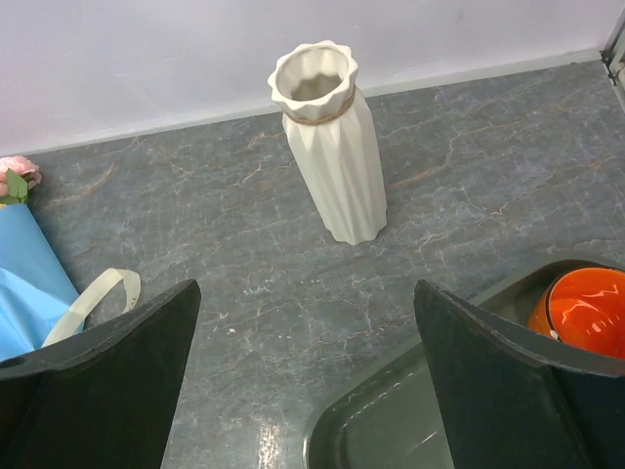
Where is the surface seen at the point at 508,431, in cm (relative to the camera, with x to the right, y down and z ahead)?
(4.2, 4.2, 8.0)

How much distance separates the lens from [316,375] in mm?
427

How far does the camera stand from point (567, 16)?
49.9cm

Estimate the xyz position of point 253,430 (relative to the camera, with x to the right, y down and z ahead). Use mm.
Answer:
(-63, 214, 417)

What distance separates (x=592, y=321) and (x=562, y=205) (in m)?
0.147

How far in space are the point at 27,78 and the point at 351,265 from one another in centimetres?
59.3

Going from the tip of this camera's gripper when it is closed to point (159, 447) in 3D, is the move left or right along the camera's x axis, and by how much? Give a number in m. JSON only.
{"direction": "left", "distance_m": 0.042}

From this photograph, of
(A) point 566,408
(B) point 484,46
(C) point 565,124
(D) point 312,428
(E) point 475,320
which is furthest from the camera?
(B) point 484,46

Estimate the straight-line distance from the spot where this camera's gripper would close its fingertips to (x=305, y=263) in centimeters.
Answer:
34.1

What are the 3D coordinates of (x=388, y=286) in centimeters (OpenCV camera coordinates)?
(9.1, 6.0, 45.0)

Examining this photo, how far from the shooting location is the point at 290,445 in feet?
1.318

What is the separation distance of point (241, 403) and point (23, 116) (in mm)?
645

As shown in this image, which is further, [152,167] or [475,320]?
[152,167]

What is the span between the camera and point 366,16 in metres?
0.504

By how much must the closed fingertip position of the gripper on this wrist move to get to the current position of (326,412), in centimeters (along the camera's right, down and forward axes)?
(1.7, 15.2, 22.0)

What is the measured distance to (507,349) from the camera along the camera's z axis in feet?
0.266

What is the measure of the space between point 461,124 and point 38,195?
0.715 meters

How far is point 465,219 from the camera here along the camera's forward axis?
1.520 ft

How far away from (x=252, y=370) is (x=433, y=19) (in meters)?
0.508

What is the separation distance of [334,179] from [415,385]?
0.751ft

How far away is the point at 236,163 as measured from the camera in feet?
1.941

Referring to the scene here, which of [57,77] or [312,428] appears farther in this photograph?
[57,77]

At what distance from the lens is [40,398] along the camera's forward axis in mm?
62

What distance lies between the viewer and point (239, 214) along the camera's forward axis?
0.548m

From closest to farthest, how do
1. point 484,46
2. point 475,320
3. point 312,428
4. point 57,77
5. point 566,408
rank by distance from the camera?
1. point 566,408
2. point 475,320
3. point 312,428
4. point 484,46
5. point 57,77

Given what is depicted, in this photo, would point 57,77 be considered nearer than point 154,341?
No

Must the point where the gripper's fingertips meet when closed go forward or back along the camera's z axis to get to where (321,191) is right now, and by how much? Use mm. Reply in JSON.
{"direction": "forward", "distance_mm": 235}
